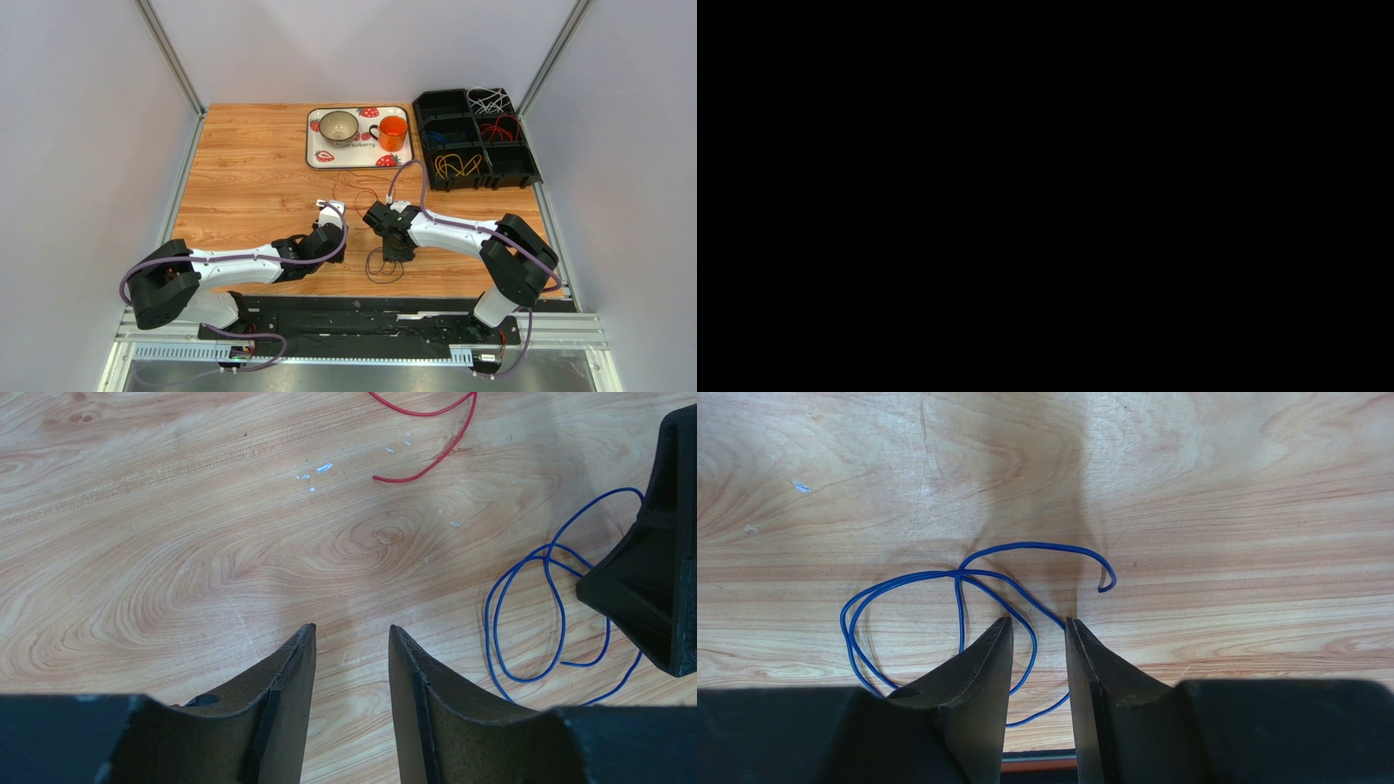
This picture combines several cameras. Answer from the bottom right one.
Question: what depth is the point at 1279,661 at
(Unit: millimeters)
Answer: about 173 millimeters

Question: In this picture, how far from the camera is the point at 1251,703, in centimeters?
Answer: about 3.3 centimeters

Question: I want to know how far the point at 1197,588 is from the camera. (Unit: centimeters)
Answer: about 14.6 centimeters

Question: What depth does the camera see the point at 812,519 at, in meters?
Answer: about 0.121 meters

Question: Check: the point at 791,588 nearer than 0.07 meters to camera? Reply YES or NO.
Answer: NO

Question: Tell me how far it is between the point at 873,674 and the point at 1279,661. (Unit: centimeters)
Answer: about 19.8 centimeters

